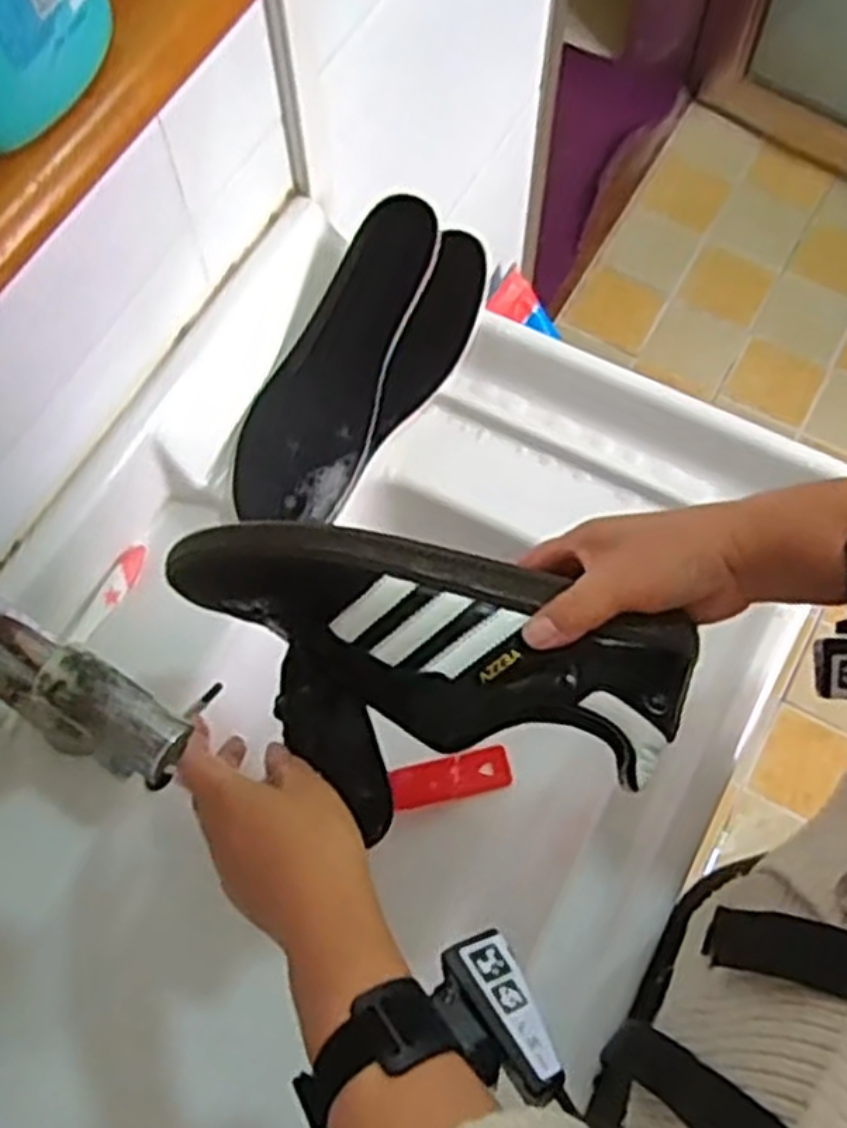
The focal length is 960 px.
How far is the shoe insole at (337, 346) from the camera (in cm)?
72.1
